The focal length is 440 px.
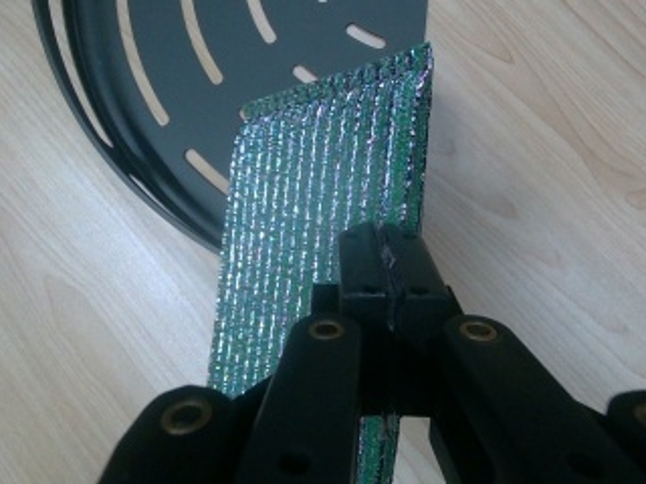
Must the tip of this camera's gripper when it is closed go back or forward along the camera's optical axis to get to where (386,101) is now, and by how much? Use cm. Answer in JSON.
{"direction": "forward", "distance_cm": 2.1}

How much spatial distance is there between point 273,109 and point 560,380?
7.91 inches

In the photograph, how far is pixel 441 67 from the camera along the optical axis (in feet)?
0.834

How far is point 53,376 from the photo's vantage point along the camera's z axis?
0.809 feet

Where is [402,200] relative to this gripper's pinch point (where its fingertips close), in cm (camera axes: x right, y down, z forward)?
(1.1, -1.8, 0.9)

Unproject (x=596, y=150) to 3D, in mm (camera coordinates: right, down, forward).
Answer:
(155, -52, 243)

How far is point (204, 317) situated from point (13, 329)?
11.1 centimetres

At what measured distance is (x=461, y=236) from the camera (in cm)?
24.2

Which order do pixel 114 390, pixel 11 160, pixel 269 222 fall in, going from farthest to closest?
pixel 11 160
pixel 114 390
pixel 269 222

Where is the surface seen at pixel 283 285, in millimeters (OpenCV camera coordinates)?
(-14, 16, 160)

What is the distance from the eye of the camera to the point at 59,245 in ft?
0.838

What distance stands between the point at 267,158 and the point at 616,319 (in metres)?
0.204

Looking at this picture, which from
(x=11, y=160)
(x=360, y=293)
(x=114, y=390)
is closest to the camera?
(x=360, y=293)

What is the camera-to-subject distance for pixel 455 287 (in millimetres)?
239

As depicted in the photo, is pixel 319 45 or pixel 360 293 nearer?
pixel 360 293

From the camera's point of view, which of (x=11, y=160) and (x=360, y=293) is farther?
(x=11, y=160)

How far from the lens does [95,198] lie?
258 millimetres

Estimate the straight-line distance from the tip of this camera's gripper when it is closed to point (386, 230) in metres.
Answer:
0.012

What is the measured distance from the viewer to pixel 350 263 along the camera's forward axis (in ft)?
0.302

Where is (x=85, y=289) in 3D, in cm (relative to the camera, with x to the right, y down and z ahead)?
(-13.5, 2.7, 25.2)

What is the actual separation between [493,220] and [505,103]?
0.227 ft

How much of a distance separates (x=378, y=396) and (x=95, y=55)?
10.92 inches

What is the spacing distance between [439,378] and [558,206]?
207mm

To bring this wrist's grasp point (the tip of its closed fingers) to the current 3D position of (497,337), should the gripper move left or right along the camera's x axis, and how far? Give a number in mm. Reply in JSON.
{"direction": "right", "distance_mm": 17}

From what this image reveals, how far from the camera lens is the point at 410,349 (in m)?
0.079

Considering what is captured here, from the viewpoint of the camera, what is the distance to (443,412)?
0.071 metres

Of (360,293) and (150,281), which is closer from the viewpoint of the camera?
(360,293)
